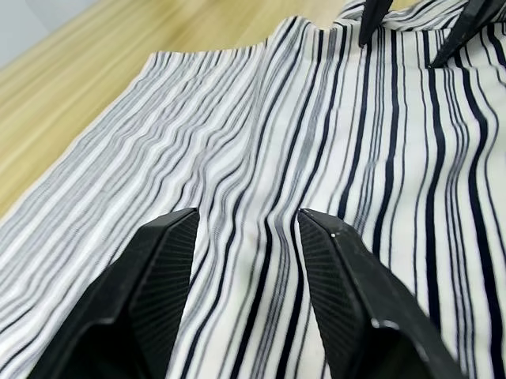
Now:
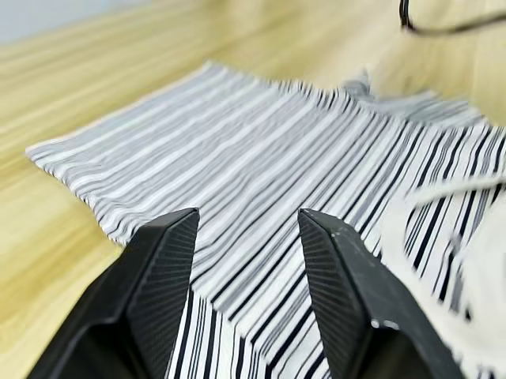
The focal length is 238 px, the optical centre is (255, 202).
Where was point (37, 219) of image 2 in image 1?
out of view
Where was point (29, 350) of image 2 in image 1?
out of view
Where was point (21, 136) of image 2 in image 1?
out of view
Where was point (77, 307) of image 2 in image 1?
on the gripper
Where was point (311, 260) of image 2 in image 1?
on the gripper
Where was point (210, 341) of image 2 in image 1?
out of view
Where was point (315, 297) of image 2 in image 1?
on the gripper
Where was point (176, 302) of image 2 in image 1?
on the gripper
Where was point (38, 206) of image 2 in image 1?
out of view
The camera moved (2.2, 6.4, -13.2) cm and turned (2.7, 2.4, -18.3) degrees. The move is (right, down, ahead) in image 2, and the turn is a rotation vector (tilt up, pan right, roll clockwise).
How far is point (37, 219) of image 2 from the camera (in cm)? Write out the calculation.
In image 1: out of view, so can't triangulate
Depth ≈ 20.9 cm
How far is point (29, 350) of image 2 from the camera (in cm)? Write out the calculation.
In image 1: out of view, so can't triangulate
Depth ≈ 14.3 cm
